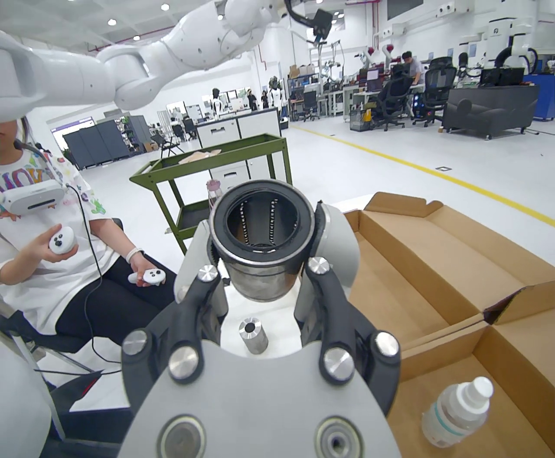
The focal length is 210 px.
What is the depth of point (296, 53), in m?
5.33
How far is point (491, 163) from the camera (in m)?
1.89
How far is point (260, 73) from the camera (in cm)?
541.4
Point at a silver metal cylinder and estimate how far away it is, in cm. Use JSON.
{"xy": [251, 329], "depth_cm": 33.4}
